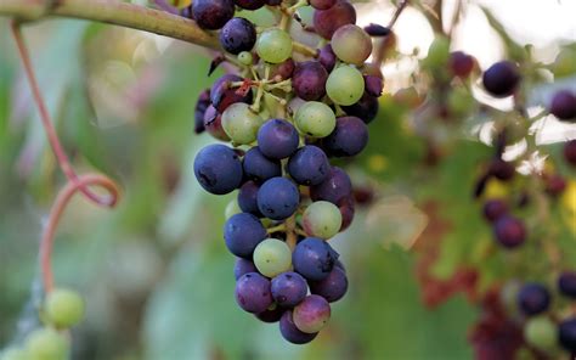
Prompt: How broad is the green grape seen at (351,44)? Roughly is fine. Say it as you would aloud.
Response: Twelve millimetres.

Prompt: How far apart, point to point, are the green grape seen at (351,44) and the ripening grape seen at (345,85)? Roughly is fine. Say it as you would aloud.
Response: Fifteen millimetres.

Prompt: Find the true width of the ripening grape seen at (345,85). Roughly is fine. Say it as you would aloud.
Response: Eleven millimetres.

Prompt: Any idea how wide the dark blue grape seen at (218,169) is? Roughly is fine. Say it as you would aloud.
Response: Fourteen millimetres.

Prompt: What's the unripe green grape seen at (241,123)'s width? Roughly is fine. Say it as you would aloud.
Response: Twelve millimetres.

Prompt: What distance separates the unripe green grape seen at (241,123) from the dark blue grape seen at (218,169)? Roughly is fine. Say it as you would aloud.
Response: Sixteen millimetres.

